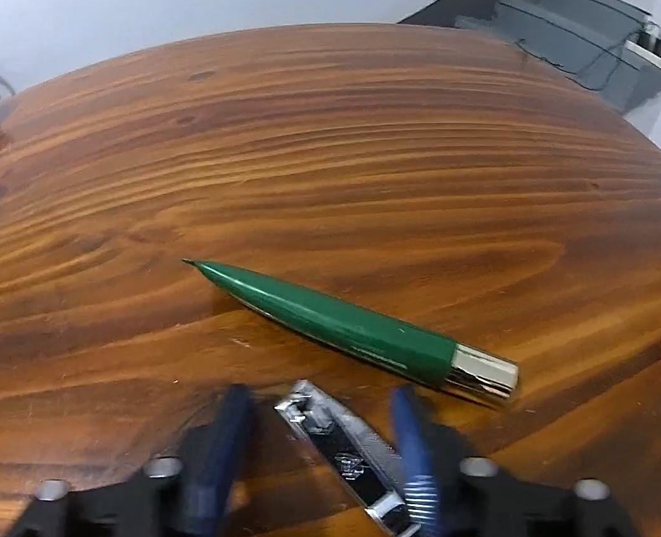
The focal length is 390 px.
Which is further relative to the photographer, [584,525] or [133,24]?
[133,24]

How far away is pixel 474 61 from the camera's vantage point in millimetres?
412

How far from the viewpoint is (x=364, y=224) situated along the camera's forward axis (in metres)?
0.189

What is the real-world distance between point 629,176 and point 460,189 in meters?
0.185

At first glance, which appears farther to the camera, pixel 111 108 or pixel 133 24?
pixel 133 24

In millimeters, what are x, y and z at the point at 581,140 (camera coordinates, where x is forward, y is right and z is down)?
(283, 227, -119)

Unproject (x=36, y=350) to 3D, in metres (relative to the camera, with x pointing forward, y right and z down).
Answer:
(0.134, -0.132, 0.035)

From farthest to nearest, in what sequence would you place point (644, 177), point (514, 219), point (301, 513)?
1. point (644, 177)
2. point (514, 219)
3. point (301, 513)

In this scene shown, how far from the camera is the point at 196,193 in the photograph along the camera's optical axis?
0.206m

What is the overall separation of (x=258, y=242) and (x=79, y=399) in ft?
0.348

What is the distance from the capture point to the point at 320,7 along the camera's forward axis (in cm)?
139.2

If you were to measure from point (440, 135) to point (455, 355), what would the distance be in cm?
19.0

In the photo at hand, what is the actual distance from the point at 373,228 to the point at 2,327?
0.643 feet

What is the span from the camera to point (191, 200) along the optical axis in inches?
7.97

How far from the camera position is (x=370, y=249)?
17.7 centimetres

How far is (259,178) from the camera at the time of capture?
0.215 meters

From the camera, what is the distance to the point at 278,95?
300 mm

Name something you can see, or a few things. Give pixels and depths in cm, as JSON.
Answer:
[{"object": "table", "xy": [316, 153], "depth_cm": 23.3}, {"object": "nail clipper", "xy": [353, 462], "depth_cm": 10.8}]
